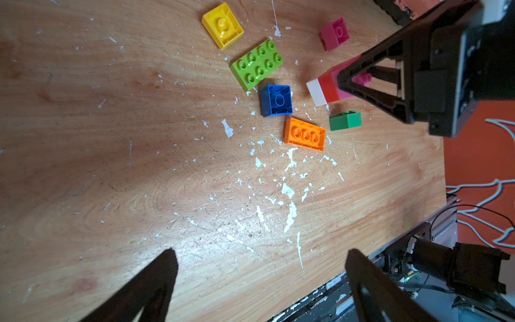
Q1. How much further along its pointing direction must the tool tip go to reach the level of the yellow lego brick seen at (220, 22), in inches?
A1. 6.6 in.

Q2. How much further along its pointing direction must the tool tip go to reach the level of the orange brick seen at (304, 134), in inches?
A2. 6.7 in.

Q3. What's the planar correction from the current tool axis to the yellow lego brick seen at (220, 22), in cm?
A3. 4.2 cm left, then 11.9 cm up.

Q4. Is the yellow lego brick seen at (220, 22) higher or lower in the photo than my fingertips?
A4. Higher.

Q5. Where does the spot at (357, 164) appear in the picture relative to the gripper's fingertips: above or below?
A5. Above.

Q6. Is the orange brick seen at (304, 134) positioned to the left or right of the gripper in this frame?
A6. Right.

